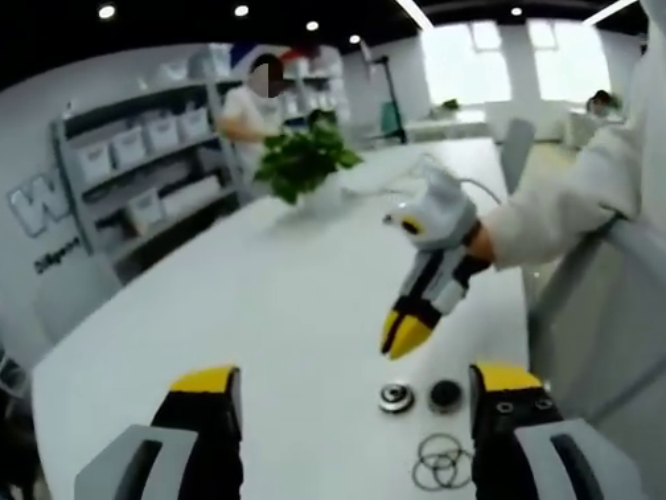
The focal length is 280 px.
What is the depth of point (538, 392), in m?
0.074
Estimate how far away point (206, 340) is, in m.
0.467
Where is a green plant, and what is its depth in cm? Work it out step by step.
Pixel: (300, 158)
Edges: (263, 182), (338, 135)
Size in the image = √((338 - 263)² + (182 - 135)²) = 89 px
Real size ≈ 28.7 cm
Depth = focal length · real size / size in the image = 280 · 28.7 / 89 = 90.3 cm
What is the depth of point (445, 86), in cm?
439.0
